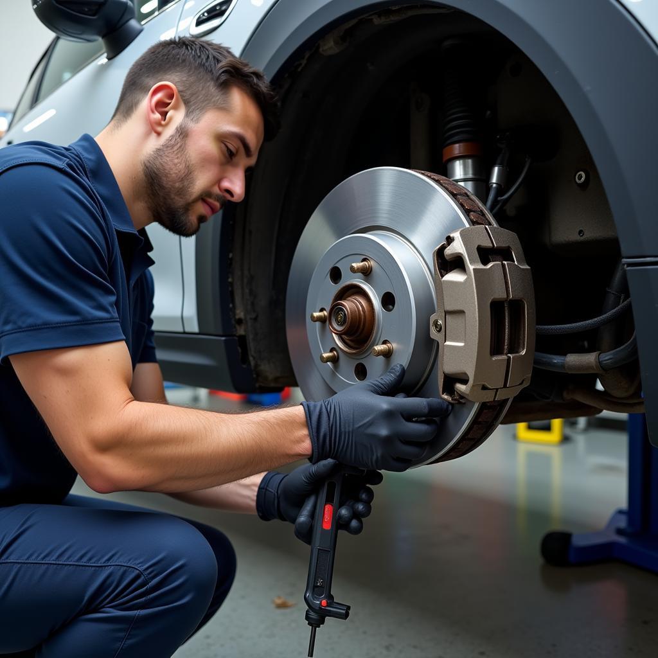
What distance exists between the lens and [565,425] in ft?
10.1

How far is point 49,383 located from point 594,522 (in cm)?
148

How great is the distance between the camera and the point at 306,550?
1.48 m

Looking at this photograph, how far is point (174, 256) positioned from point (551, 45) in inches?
30.4

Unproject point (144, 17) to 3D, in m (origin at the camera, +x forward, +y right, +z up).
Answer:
(1.39, -0.39, 0.66)

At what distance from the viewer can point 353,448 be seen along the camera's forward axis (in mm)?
750

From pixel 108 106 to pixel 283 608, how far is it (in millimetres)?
1032

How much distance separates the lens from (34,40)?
5562 mm

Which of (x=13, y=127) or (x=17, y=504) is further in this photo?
(x=13, y=127)

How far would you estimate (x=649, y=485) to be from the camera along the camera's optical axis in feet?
5.06

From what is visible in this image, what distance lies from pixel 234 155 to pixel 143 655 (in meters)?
0.62

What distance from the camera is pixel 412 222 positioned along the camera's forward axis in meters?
0.75

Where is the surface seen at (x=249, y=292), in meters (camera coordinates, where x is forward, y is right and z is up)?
(1.10, -0.13, 0.06)

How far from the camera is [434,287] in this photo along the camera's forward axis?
2.35 feet

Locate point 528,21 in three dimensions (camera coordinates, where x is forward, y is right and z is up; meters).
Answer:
(0.63, 0.19, 0.29)

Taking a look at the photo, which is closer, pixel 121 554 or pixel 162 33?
pixel 121 554

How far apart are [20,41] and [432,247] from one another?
19.7 ft

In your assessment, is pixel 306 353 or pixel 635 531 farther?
pixel 635 531

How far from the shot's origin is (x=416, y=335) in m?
0.72

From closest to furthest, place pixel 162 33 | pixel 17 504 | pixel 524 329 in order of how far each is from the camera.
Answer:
pixel 524 329 < pixel 17 504 < pixel 162 33

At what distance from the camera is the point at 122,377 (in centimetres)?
69

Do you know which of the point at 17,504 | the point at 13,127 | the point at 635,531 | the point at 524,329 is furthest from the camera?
the point at 13,127

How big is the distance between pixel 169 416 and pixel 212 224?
1.44 feet
